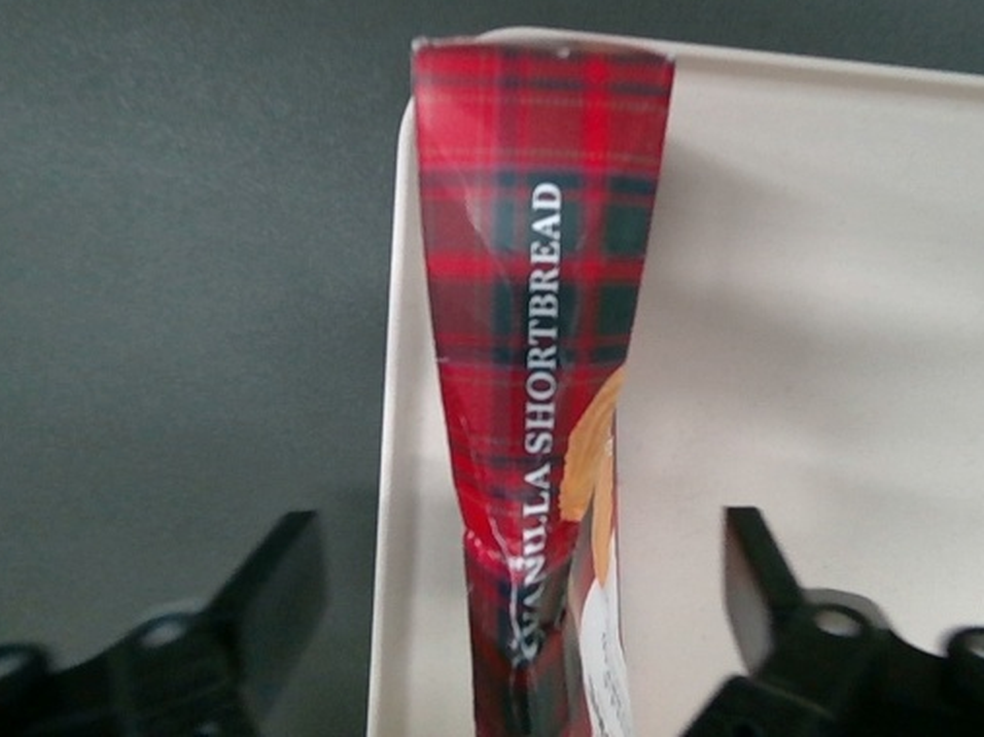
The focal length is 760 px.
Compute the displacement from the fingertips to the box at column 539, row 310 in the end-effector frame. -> Right by 7 millimeters, then up by 58 millimeters, then back by 52 millimeters.
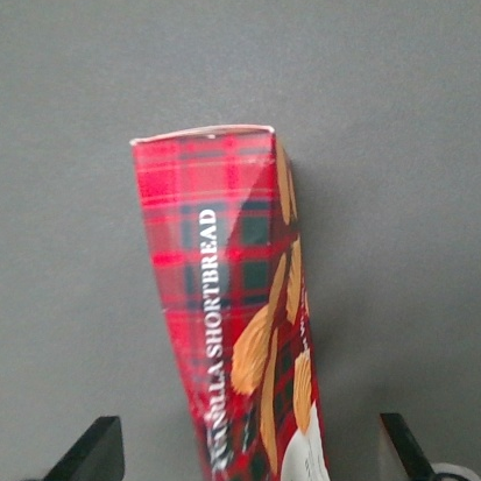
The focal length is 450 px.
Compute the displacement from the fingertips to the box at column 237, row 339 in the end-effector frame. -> Left by 0 millimeters, then up by 40 millimeters, then back by 30 millimeters.
